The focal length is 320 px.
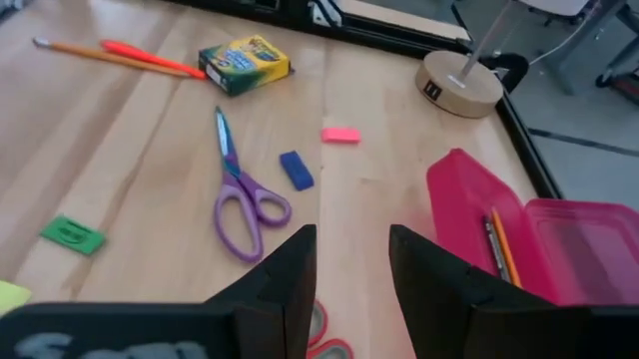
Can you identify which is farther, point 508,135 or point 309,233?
point 508,135

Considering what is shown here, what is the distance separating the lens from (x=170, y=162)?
1.099 feet

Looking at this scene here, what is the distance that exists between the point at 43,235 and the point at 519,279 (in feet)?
1.456

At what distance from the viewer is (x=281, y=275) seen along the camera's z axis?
0.069 m

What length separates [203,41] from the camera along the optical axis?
478 mm

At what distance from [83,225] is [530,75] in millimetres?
3186

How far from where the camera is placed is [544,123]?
2.214 m

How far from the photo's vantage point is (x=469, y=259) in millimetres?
251

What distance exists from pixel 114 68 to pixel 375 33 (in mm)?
417

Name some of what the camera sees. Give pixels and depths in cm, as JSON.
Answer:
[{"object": "crayon box", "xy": [245, 61], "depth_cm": 42.9}]

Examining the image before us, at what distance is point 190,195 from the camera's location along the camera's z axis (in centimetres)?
31.6

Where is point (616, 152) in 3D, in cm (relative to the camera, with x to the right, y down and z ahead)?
(203.0, -20.5, 219.4)

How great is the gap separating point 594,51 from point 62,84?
4.011 m

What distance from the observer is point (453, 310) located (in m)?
0.064

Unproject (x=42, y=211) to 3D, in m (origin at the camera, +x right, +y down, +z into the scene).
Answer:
(-0.239, 0.026, 0.275)

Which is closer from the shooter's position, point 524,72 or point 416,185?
point 416,185

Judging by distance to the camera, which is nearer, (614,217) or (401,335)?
(401,335)

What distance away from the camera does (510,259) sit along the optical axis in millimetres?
337
